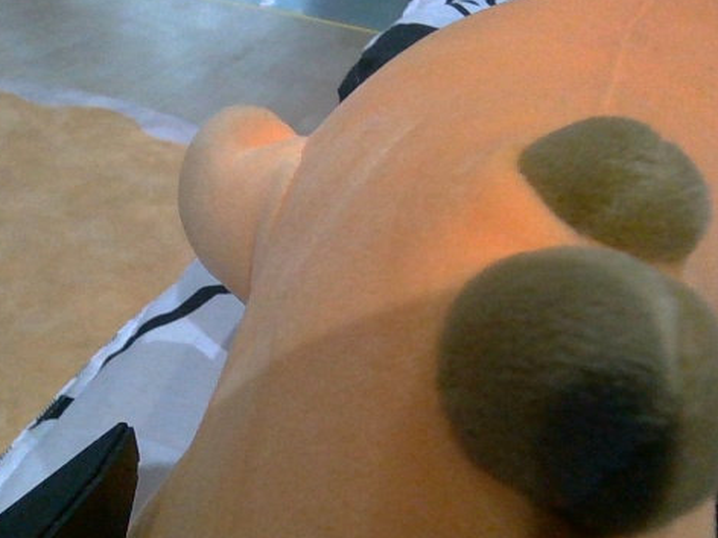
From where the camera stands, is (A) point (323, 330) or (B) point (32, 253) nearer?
(A) point (323, 330)

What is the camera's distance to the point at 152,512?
91mm

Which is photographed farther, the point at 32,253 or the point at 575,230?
the point at 32,253

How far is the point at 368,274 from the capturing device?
0.241ft

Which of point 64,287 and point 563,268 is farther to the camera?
point 64,287

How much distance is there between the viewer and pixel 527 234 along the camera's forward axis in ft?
0.24

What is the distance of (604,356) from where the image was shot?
0.06 meters

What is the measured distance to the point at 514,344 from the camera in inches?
2.63

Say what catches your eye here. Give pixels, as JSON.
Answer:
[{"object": "plush toy", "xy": [361, 338]}]

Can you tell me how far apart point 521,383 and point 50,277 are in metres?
1.08

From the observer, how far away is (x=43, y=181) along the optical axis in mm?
1253

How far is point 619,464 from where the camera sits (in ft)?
0.20

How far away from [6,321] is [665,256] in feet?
3.30

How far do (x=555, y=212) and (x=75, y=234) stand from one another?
1.17 m

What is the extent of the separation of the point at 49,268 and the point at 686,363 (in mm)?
1109

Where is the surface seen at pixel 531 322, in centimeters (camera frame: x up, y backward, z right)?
(-0.6, -6.7, 1.9)

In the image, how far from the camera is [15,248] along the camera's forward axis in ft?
3.43

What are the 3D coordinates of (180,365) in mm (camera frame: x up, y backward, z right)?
(-29, -179, -54)
